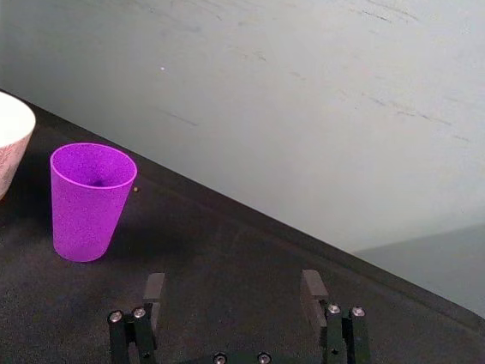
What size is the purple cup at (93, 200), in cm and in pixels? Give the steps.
Real span ≈ 9.5 cm
Edges: (93, 143), (93, 259)
Span in the image = 259 - 143 = 116 px
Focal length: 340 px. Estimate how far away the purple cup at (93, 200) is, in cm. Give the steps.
Distance from the camera = focal length × real span / span in the image = 340 × 9.5 / 116 = 27.8 cm
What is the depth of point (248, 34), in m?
0.647
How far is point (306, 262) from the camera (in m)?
0.369
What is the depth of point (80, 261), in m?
0.273
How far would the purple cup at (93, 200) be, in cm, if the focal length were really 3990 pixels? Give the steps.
Distance from the camera = focal length × real span / span in the image = 3990 × 9.5 / 116 = 326.8 cm
